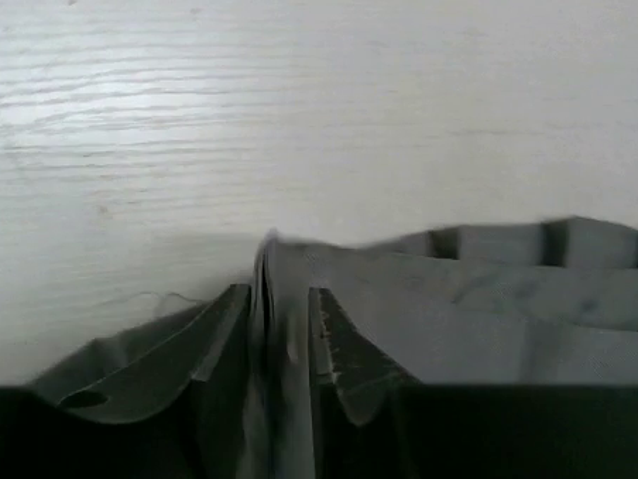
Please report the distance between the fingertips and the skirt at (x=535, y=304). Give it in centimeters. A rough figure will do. Roughly 14 cm
